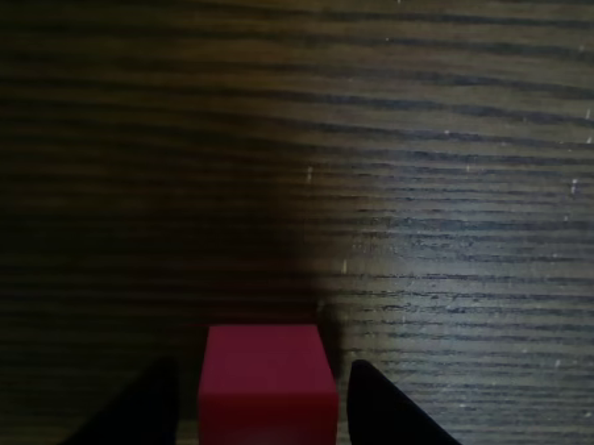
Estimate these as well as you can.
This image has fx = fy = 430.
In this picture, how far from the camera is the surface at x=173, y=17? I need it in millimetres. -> 86 millimetres
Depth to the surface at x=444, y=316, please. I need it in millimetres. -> 106 millimetres
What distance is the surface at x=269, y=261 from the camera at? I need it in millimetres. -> 99 millimetres
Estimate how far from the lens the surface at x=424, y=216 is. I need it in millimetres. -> 100 millimetres
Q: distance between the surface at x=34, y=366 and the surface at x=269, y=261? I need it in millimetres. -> 63 millimetres
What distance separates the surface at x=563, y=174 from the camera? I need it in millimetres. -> 102 millimetres
